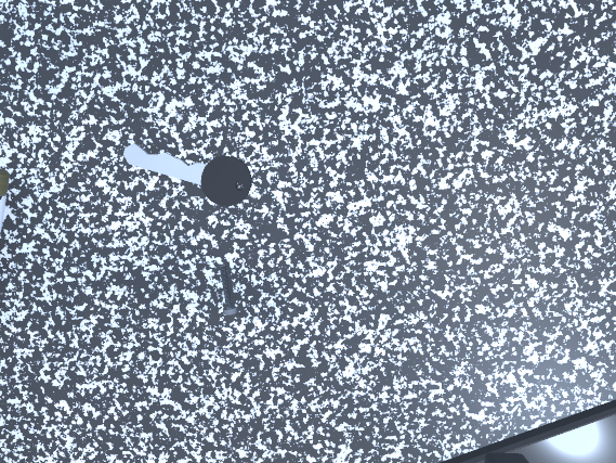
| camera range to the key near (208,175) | 0.214 m. |
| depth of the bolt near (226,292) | 0.220 m. |
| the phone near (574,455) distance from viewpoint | 0.225 m. |
